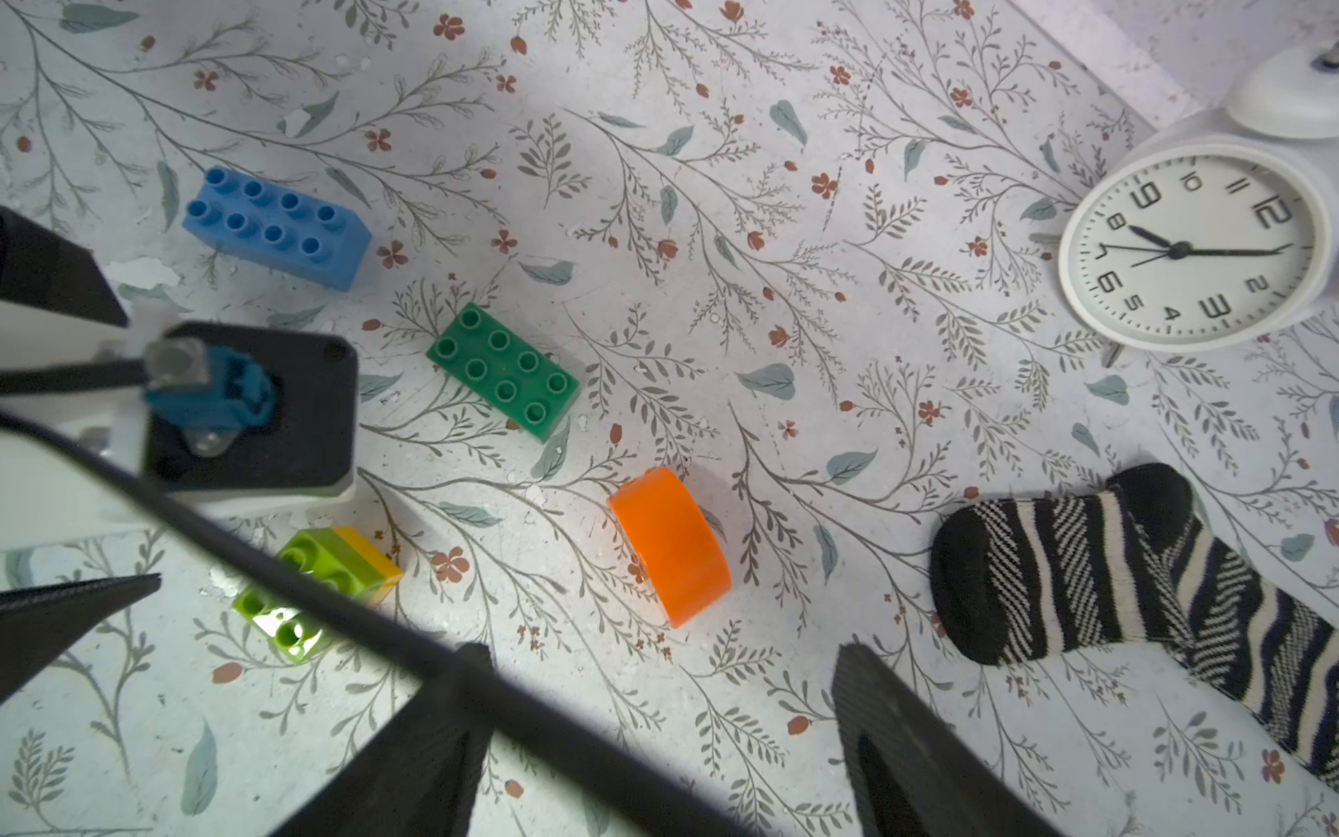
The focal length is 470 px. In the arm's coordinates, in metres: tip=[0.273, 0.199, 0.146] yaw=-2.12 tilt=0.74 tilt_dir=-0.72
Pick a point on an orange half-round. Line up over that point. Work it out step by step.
Orange half-round: pixel (670, 553)
Going straight down, the gripper lands at: (622, 601)
Offset right in the picture ≈ 0.017 m
Offset up in the picture ≈ 0.022 m
Picture right, in the arm's axes = (cos(yaw), sin(yaw)) = (cos(-2.12), sin(-2.12)) = (-0.522, -0.853)
Picture up, in the arm's axes = (-sin(yaw), cos(yaw)) = (0.853, -0.522)
Move = offset right × picture right + offset up × picture up = 0.017 × (-0.522, -0.853) + 0.022 × (0.853, -0.522) = (0.010, -0.026) m
Goal = tip + move = (0.273, 0.199) + (0.010, -0.026) = (0.283, 0.173) m
Distance to move = √(0.010² + (-0.026)²) = 0.028 m
Lined up before the move (within 0.02 m)? 0.028 ≥ 0.02, so no
